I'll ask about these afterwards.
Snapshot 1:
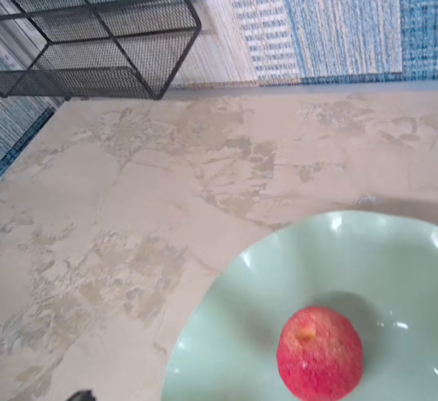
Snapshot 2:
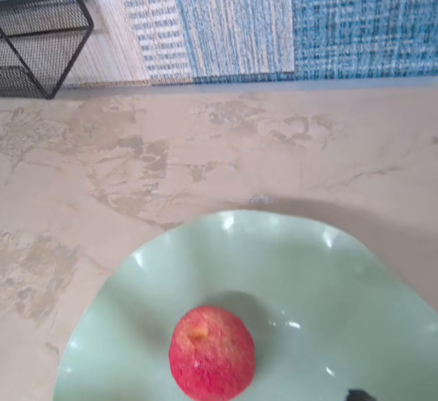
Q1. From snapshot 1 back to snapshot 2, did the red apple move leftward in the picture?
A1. yes

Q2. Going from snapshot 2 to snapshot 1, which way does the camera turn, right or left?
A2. left

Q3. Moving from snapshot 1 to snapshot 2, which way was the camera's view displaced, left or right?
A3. right

